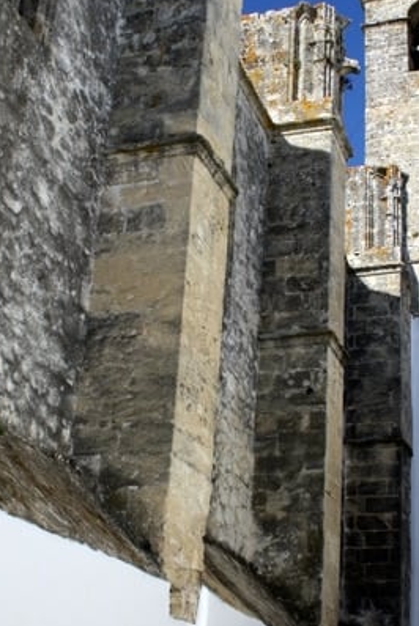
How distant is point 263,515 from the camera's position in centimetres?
1117

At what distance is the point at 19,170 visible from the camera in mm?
6747

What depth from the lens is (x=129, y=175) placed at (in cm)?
780

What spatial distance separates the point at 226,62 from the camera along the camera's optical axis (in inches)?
333

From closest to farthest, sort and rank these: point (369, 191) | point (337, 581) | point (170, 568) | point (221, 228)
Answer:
point (170, 568) < point (221, 228) < point (337, 581) < point (369, 191)

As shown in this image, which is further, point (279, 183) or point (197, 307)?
point (279, 183)

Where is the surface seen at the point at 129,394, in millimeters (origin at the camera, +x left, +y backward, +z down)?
(533, -7074, 544)

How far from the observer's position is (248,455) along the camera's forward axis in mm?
11315

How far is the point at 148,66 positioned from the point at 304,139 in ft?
15.6

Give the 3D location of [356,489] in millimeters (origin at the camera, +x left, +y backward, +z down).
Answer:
(-2027, -14519, 2438)

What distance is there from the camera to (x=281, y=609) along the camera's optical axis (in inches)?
398

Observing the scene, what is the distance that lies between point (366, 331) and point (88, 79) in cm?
828

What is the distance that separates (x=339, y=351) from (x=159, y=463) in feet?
18.6

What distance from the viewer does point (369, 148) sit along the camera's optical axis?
23.8 meters

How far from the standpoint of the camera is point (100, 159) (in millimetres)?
7874

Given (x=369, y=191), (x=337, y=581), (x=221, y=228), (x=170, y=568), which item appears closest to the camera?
(x=170, y=568)

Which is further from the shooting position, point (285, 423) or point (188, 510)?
point (285, 423)

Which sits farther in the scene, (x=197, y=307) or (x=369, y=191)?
(x=369, y=191)

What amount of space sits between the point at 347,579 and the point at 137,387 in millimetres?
8083

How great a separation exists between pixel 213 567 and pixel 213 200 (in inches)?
129

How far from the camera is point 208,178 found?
7.84m

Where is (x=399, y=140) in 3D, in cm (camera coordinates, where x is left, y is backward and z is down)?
(-422, -2348, -383)

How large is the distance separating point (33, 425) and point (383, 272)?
31.3 feet
